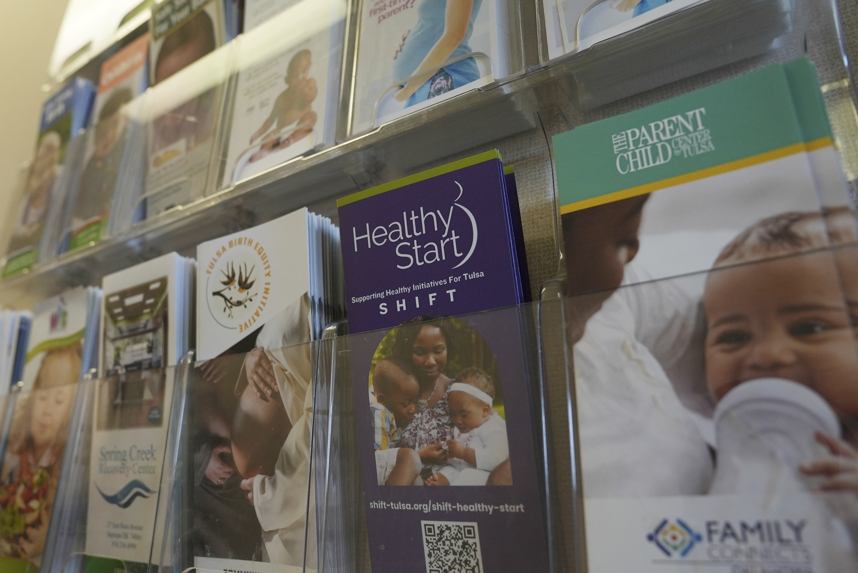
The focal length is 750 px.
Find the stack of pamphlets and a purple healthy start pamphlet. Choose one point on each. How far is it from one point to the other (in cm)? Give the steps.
Stack of pamphlets: at (107, 150), depth ≈ 68.9 cm
Purple healthy start pamphlet: at (430, 245), depth ≈ 40.6 cm
Difference in the image plane ≈ 31.3 cm
Depth difference = 68.9 - 40.6 = 28.3 cm
Straight-line distance = √(difference in the image plane² + depth difference²) = √(31.3² + 28.3²) = 42.2 cm
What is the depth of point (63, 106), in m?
0.775
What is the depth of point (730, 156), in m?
0.327
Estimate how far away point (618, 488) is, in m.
0.319
